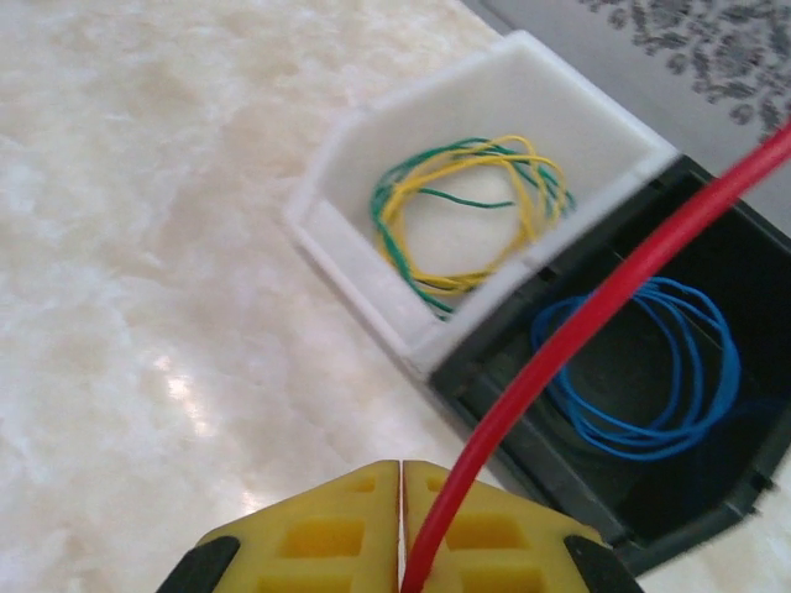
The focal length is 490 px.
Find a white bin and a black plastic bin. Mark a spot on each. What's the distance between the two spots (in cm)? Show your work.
White bin: pixel (514, 87), depth ≈ 30.5 cm
Black plastic bin: pixel (655, 509), depth ≈ 21.4 cm
Difference in the image plane ≈ 23.2 cm
Depth difference = 30.5 − 21.4 = 9.1 cm
Total distance = √(difference in the image plane² + depth difference²) = √(23.2² + 9.1²) = 24.9 cm
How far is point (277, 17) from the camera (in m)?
0.391
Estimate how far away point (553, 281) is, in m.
0.213
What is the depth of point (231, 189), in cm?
30.8
